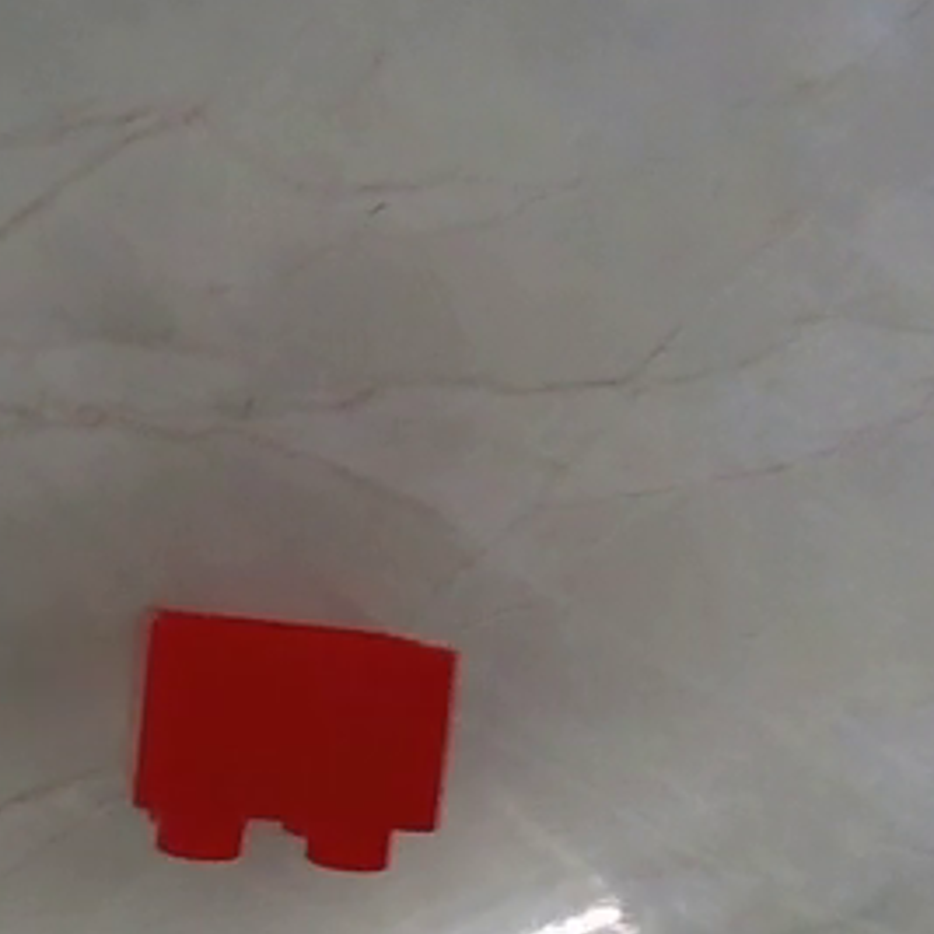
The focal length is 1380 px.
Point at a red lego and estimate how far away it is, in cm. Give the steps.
Position in the image: (295, 732)
Edges: (139, 730), (445, 758)
Apparent size = √((445 - 139)² + (758 - 730)²) = 307 px
Real size ≈ 3.1 cm
Distance = focal length · real size / apparent size = 1380 · 3.1 / 307 = 13.9 cm
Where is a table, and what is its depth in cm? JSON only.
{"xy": [792, 243], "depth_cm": 17.7}
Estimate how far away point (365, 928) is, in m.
0.173
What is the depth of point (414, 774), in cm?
14.1
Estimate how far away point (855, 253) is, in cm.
17.9
